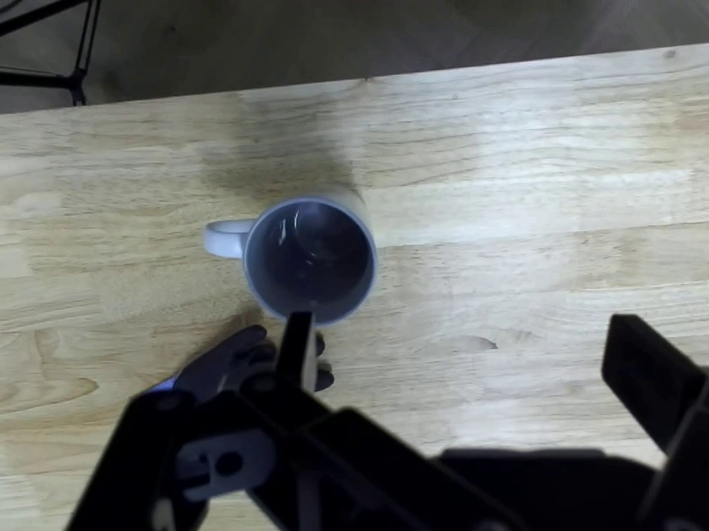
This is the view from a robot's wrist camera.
Input: Which is the more faraway one, pixel (283, 60) or the mug at (310, 258)?
Output: Pixel (283, 60)
Input: Need depth of pixel (122, 120) from the camera. A rough figure will do. Say it as you would aloud.
Output: Forty-four centimetres
Input: From where this photo was taken, how far away is pixel (165, 340)? A rough figure will do. Say it as you would aloud.
Output: Fifty centimetres
Input: how far away is pixel (161, 377) from the camera in this shot
A rough figure will do. Say it as you would aloud.
Output: Fifty-one centimetres
Input: Has pixel (260, 436) got more than 8 centimetres of space between it and the camera? (yes/no)
Output: Yes
Input: Tell me which of pixel (329, 97) and pixel (256, 30) is more distant from the lens.
Output: Pixel (256, 30)
